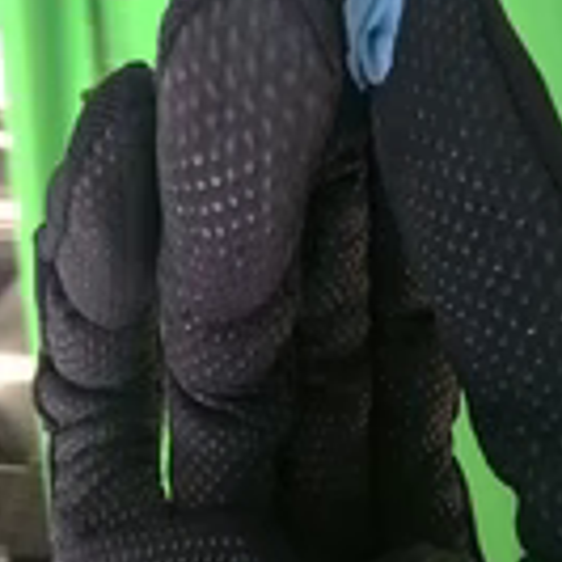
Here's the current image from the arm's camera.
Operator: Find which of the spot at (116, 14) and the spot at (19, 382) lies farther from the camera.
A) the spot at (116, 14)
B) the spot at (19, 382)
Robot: B)
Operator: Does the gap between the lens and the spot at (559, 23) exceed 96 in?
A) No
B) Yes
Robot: A)
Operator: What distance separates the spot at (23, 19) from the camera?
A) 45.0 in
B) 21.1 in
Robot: A)
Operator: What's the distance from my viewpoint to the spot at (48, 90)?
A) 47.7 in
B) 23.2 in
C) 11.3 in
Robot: A)
